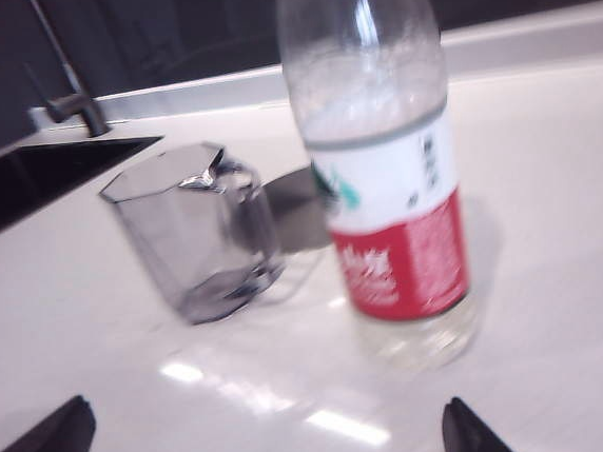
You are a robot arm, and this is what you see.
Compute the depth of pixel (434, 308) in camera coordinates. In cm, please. 22 centimeters or so.
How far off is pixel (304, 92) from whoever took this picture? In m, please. Depth: 0.19 meters.
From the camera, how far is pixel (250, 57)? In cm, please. 81 centimeters from the camera.
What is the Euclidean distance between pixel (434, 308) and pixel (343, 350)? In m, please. approx 0.07 meters
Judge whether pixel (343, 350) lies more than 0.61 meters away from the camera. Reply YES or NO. NO
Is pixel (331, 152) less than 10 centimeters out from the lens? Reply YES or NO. NO
